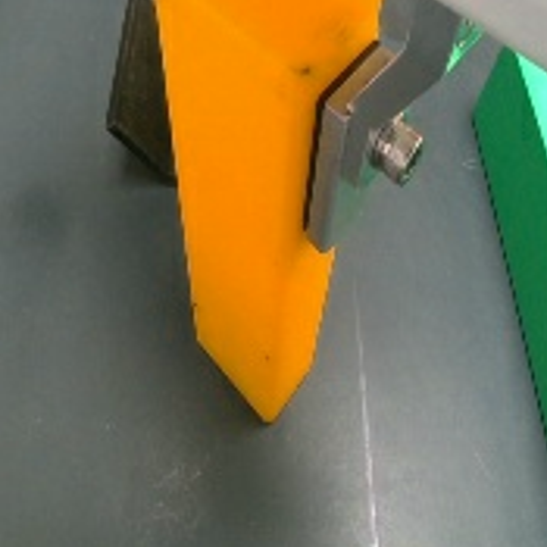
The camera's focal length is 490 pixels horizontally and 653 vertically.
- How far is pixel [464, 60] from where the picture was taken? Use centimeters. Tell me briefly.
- Pixel [464, 60] sits 32.7 centimeters from the camera.
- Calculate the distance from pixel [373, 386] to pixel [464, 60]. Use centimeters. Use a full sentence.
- The real-world distance between pixel [373, 386] and pixel [464, 60] is approximately 18.9 centimeters.
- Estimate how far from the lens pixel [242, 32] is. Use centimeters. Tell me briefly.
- The depth of pixel [242, 32] is 11.5 centimeters.
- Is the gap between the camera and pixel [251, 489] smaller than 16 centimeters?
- No
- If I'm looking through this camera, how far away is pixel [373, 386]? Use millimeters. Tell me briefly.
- Along the camera's viewing axis, pixel [373, 386] is 237 millimeters out.
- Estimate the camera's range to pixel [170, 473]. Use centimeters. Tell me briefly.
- The camera sees pixel [170, 473] at a depth of 21.4 centimeters.
